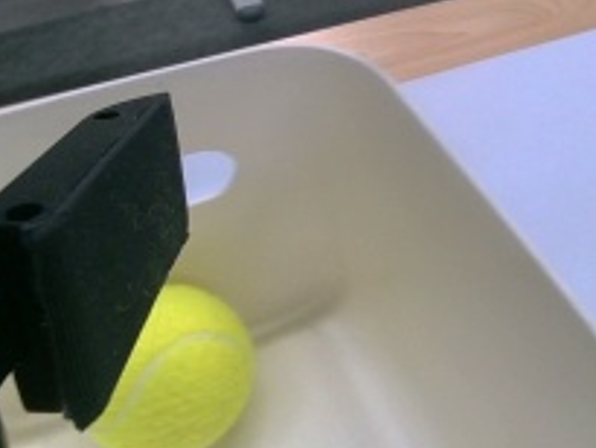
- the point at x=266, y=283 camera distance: 0.29 m
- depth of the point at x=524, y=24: 0.48 m
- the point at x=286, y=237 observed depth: 0.27 m
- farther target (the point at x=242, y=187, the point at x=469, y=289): the point at x=242, y=187
